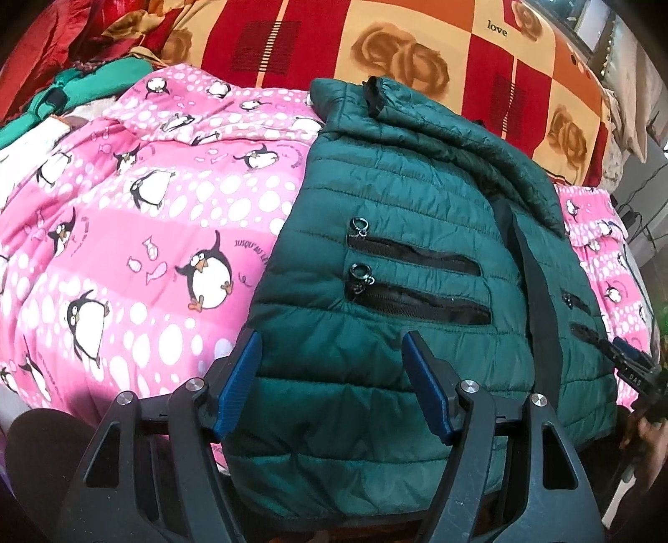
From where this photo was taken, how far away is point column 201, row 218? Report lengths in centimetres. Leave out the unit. 18.3
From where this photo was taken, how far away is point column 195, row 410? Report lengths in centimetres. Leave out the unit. 6.2
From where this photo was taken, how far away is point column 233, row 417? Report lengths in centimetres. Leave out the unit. 7.3
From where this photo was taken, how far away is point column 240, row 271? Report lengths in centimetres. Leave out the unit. 16.1
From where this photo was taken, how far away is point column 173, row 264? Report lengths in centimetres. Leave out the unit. 16.1
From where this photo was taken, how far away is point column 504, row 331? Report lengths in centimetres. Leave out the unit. 15.4
